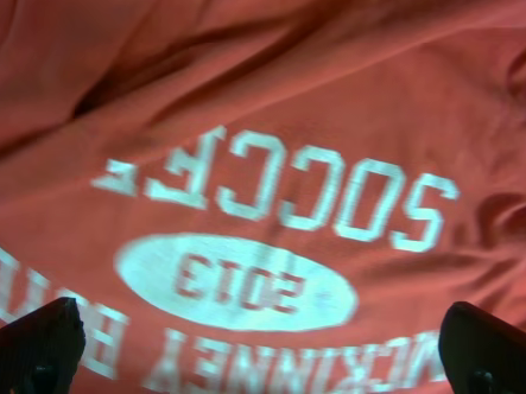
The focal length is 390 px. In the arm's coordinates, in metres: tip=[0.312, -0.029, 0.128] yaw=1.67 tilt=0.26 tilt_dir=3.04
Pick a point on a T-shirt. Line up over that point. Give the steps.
T-shirt: at (271, 156)
Where the gripper would land: (250, 197)
Error right in the picture ≈ 0.013 m
Error up in the picture ≈ 0.025 m
Picture right, in the arm's axes = (cos(yaw), sin(yaw)) = (cos(1.67), sin(1.67)) = (-0.099, 0.995)
Picture up, in the arm's axes = (-sin(yaw), cos(yaw)) = (-0.995, -0.099)
Move = error right × picture right + error up × picture up = 0.013 × (-0.099, 0.995) + 0.025 × (-0.995, -0.099) = (-0.026, 0.010) m
New position = tip + move = (0.312, -0.029) + (-0.026, 0.010) = (0.286, -0.019) m
Length of the move = √((-0.026)² + 0.010²) = 0.028 m
Already lined up (within 0.02 m)? 0.028 ≥ 0.02, so no
